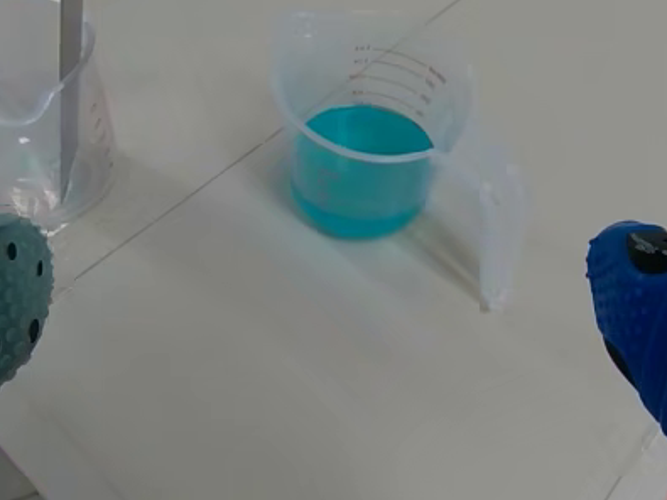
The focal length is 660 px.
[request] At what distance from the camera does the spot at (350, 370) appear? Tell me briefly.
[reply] I'd estimate 32.1 centimeters.
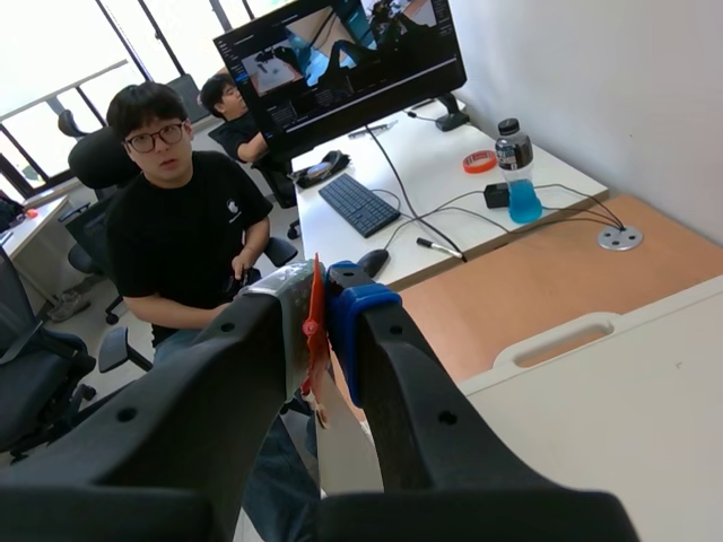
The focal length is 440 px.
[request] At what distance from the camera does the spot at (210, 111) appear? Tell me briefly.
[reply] I'd estimate 259.6 centimeters.
